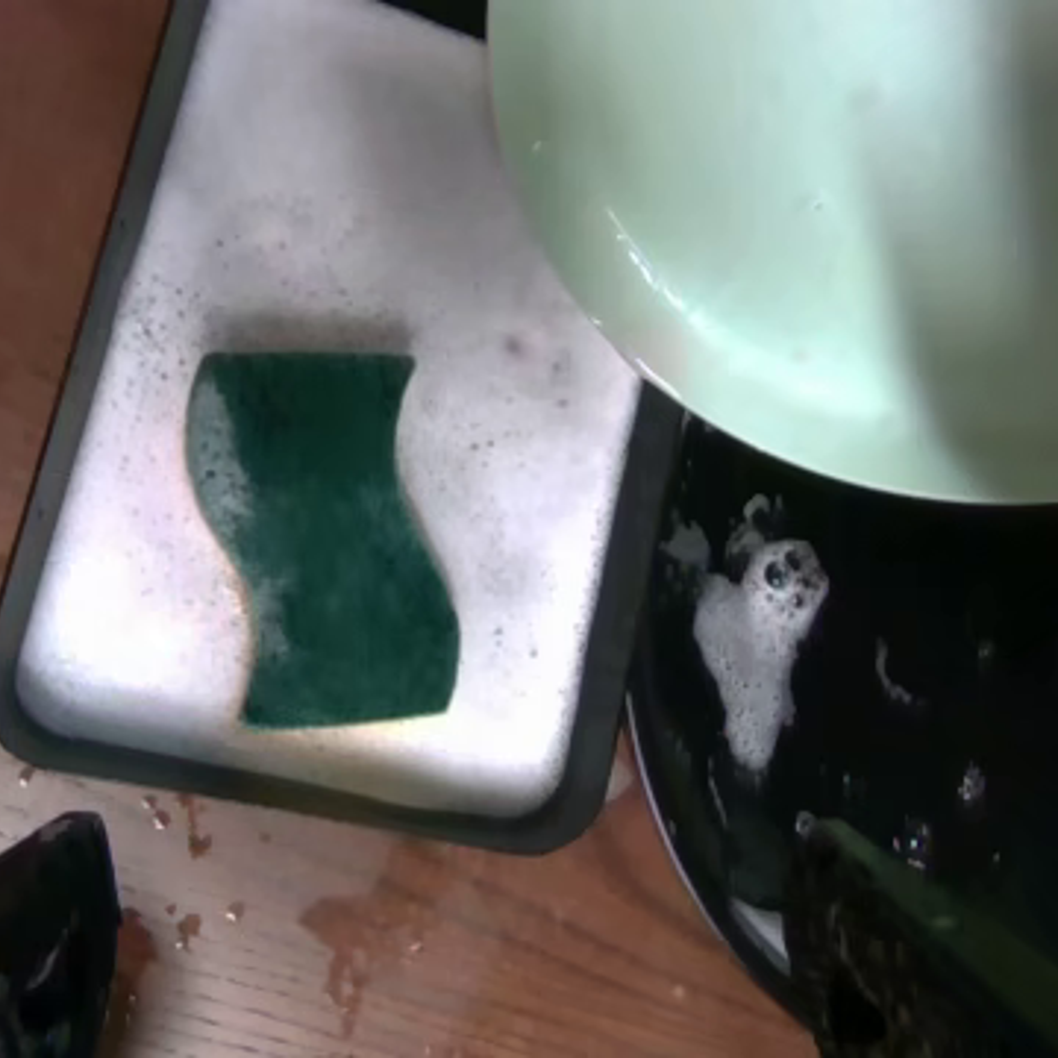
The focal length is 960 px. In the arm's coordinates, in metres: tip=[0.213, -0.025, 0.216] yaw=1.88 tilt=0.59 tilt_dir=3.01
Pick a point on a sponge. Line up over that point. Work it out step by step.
Sponge: pixel (333, 530)
Going straight down, the gripper lands at: (262, 685)
Gap right in the picture ≈ 0.020 m
Gap up in the picture ≈ 0.046 m
Picture right, in the arm's axes = (cos(yaw), sin(yaw)) = (cos(1.88), sin(1.88)) = (-0.304, 0.953)
Picture up, in the arm's axes = (-sin(yaw), cos(yaw)) = (-0.953, -0.304)
Move = gap right × picture right + gap up × picture up = 0.020 × (-0.304, 0.953) + 0.046 × (-0.953, -0.304) = (-0.050, 0.005) m
New position = tip + move = (0.213, -0.025) + (-0.050, 0.005) = (0.163, -0.020) m
Distance to move = √((-0.050)² + 0.005²) = 0.050 m
Lined up to begin with (within 0.02 m)? 0.050 ≥ 0.02, so no
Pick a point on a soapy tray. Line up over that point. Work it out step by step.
Soapy tray: pixel (295, 800)
Going straight down, the gripper lands at: (262, 685)
Gap right in the picture ≈ 0.012 m
Gap up in the picture ≈ -0.036 m
Picture right, in the arm's axes = (cos(yaw), sin(yaw)) = (cos(1.88), sin(1.88)) = (-0.304, 0.953)
Picture up, in the arm's axes = (-sin(yaw), cos(yaw)) = (-0.953, -0.304)
Move = gap right × picture right + gap up × picture up = 0.012 × (-0.304, 0.953) + (-0.036) × (-0.953, -0.304) = (0.031, 0.022) m
New position = tip + move = (0.213, -0.025) + (0.031, 0.022) = (0.244, -0.003) m
Distance to move = √(0.031² + 0.022²) = 0.038 m
Lined up to begin with (within 0.02 m)? 0.038 ≥ 0.02, so no
